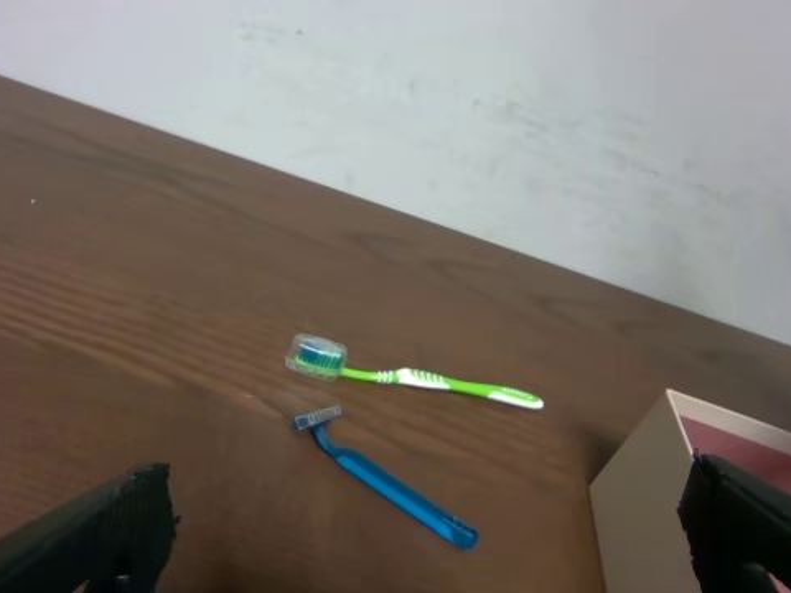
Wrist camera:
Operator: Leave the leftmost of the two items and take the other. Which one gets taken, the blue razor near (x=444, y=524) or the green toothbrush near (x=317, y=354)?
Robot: the blue razor
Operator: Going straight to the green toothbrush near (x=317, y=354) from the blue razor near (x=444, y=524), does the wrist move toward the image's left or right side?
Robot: left
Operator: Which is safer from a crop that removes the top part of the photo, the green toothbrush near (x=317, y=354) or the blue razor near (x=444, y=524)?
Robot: the blue razor
